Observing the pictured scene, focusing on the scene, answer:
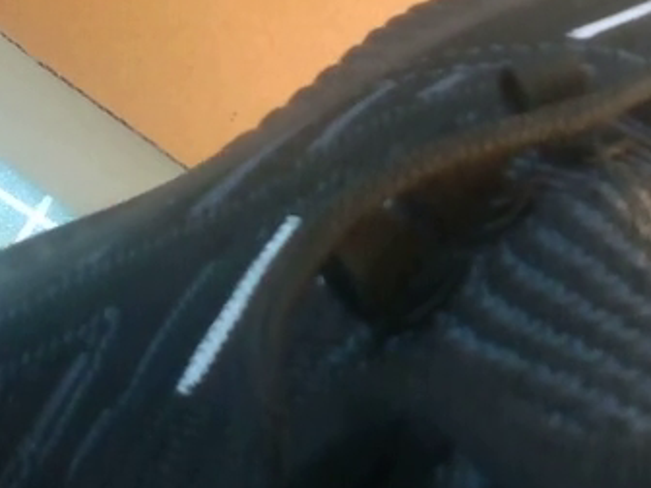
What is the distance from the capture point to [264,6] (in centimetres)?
42.8

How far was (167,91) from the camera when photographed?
1.351 ft

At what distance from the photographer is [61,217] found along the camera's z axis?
393 mm

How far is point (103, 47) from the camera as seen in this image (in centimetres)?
40.9

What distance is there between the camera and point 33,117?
32.5 centimetres

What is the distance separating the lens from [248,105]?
0.419 meters

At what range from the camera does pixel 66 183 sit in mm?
367
